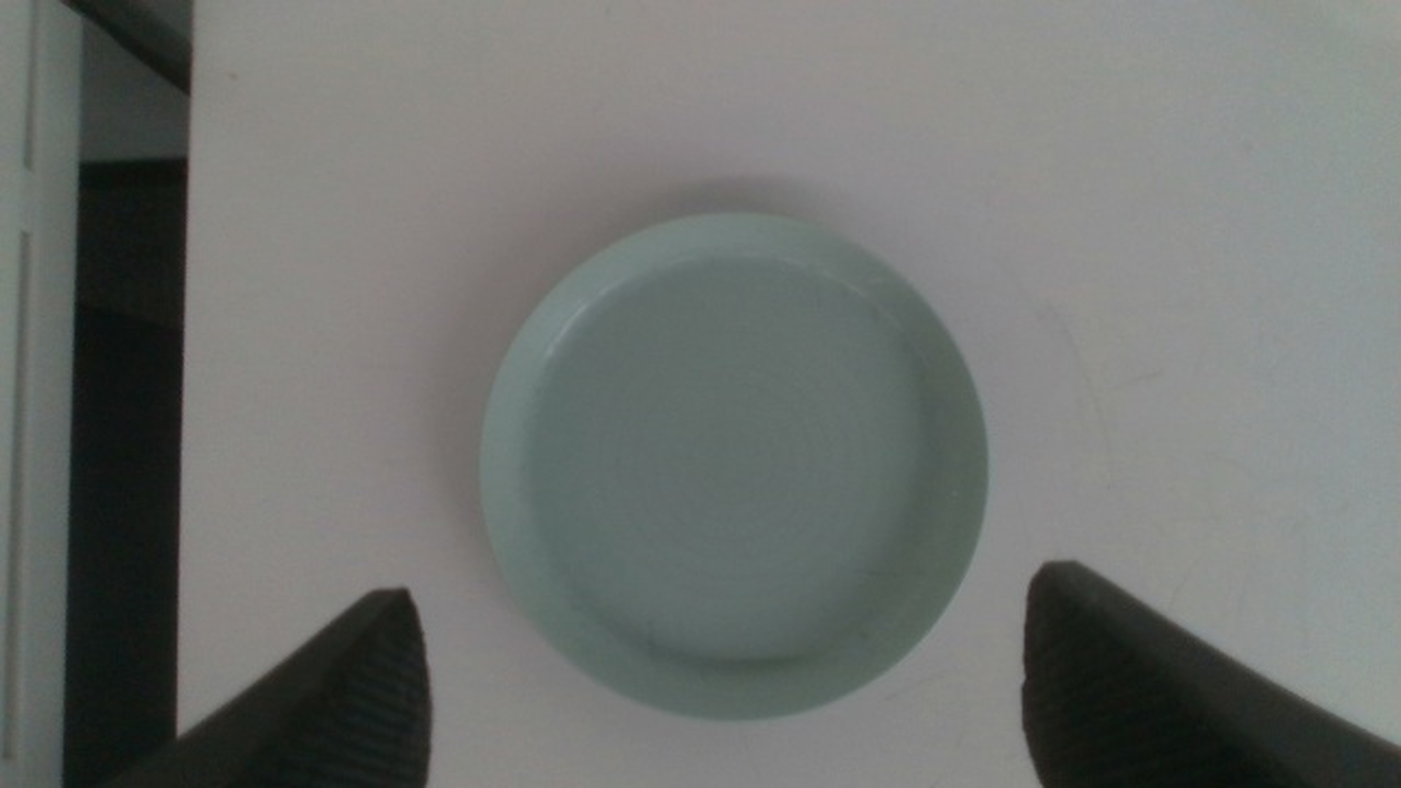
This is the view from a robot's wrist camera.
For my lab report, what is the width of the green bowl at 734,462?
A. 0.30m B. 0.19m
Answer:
B
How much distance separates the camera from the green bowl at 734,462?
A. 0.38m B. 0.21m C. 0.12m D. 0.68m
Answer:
A
